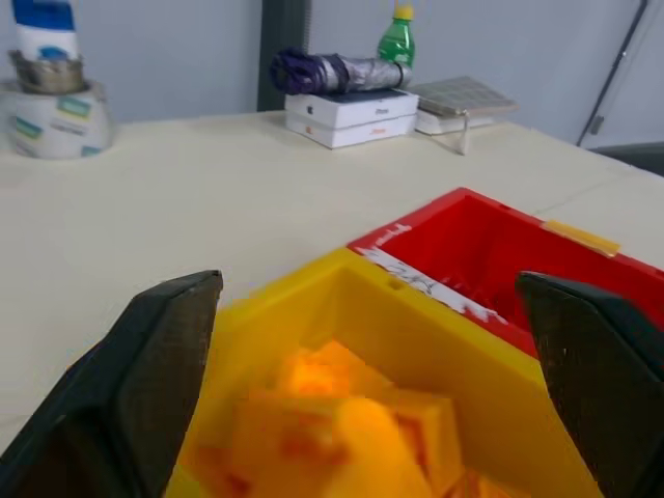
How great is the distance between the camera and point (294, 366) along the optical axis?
0.500ft

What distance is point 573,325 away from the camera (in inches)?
3.08

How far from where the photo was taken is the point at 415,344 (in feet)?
0.564

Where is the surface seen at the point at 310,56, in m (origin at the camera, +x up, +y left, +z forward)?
(0.235, 0.025, 0.493)

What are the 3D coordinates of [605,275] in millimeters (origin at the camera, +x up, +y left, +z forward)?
(-14, -156, 232)

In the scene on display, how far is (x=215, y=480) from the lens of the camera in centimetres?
14.5

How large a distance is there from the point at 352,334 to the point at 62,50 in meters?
0.383

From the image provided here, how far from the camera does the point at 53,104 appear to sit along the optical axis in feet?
1.226

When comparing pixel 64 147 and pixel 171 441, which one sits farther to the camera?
pixel 64 147

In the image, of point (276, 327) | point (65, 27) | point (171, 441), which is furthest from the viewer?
point (65, 27)

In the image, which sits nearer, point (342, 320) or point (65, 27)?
point (342, 320)

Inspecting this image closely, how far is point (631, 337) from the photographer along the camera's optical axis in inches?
2.57

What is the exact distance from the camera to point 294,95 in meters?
0.524

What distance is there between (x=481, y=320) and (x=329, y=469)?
0.083 m

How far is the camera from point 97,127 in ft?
1.334

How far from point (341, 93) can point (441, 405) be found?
462 millimetres

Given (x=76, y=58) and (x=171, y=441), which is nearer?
(x=171, y=441)

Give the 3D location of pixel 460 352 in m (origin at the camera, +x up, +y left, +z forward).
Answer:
(-0.039, -0.050, 0.159)

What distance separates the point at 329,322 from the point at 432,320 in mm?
50

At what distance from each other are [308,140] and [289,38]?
44.3cm

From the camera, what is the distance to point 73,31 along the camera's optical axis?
0.375 metres

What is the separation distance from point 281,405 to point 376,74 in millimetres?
521

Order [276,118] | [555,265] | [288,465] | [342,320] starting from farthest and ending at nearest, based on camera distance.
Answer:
[276,118] > [555,265] > [342,320] > [288,465]
